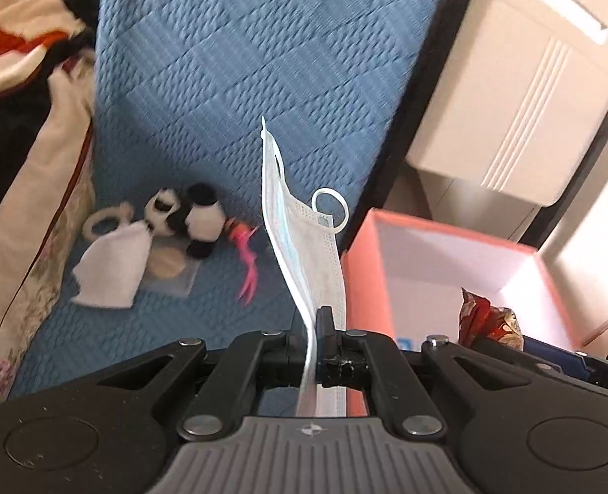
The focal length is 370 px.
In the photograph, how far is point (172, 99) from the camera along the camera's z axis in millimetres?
382

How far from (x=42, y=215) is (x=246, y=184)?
0.834 feet

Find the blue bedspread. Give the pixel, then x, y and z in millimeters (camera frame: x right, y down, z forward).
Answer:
(239, 40), at (-69, -214, 341)

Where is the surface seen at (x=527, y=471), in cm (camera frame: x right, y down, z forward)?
(3.5, 3.6, 4.3)

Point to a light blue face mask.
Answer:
(301, 244)

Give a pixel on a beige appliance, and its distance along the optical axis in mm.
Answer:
[527, 80], 363 mm

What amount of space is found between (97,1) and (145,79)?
11.75 inches

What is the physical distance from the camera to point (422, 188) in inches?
53.10

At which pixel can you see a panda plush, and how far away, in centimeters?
(187, 216), 46.0 centimeters

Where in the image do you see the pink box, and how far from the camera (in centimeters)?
[366,283], 41.8 centimeters

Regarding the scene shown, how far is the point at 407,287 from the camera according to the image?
0.544 metres

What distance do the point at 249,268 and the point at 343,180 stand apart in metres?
0.160

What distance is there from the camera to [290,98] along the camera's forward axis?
385mm

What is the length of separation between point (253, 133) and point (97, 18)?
1.184ft

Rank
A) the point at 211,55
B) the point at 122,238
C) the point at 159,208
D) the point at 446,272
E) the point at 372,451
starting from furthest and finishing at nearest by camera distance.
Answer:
the point at 446,272, the point at 159,208, the point at 122,238, the point at 211,55, the point at 372,451

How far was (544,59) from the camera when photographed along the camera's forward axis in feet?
1.126

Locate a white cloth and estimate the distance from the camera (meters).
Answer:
[113, 271], 0.388 meters

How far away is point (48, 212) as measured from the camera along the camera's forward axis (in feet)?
1.083

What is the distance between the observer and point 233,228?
0.493 metres

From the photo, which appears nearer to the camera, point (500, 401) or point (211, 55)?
point (500, 401)

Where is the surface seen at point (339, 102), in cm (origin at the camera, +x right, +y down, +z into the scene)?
(3.9, -15.8, 38.5)

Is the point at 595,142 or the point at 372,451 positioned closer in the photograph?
the point at 372,451

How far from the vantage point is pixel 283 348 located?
10.5cm
